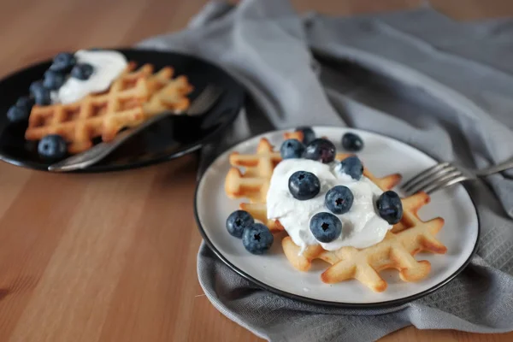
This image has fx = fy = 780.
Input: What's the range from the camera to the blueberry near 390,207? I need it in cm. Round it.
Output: 45 cm
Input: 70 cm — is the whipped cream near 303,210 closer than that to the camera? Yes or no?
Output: yes
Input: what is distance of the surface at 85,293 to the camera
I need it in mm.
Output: 457 mm
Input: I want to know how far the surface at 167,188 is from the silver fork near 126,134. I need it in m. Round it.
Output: 0.05 m
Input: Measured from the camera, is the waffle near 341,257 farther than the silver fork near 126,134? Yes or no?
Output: no
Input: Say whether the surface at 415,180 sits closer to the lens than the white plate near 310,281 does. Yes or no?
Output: no
